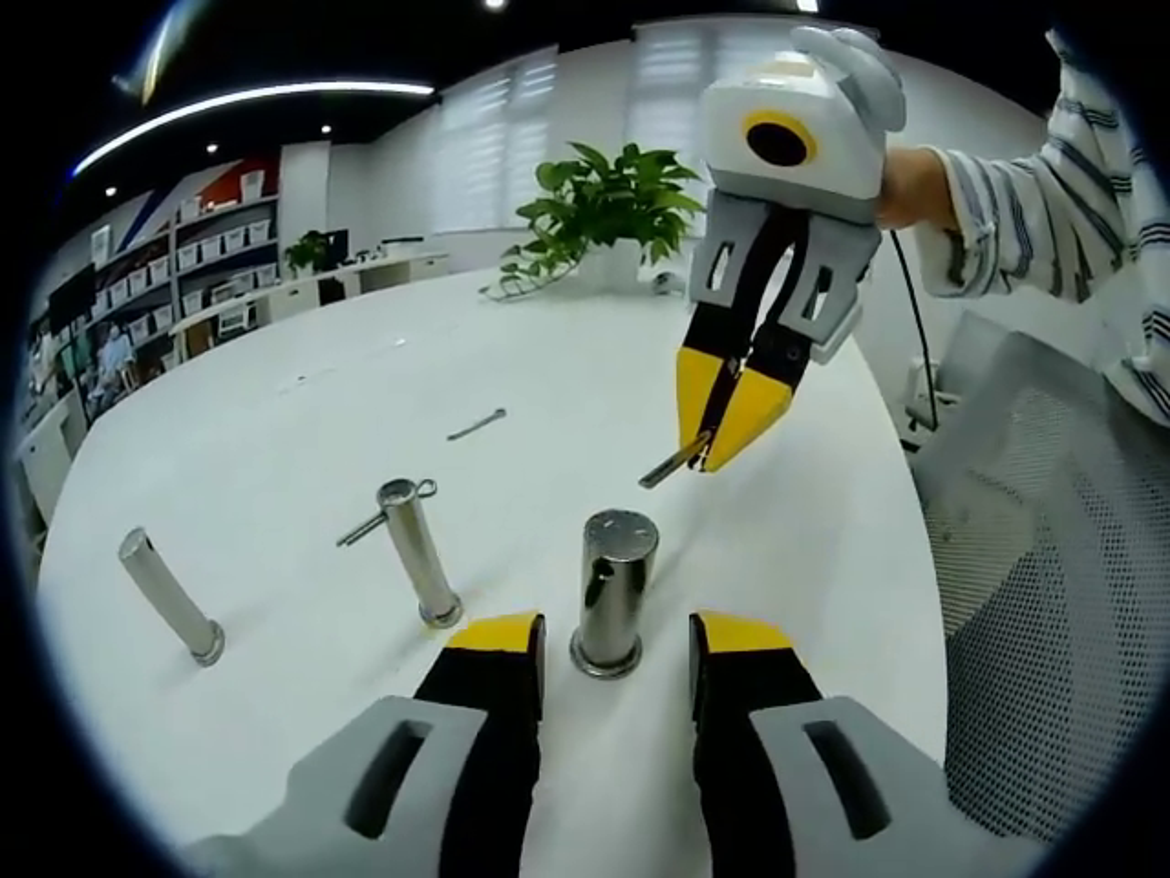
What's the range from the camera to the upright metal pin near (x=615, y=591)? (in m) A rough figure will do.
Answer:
It's 0.10m away.
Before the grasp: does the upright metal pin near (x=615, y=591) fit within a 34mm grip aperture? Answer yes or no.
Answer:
yes
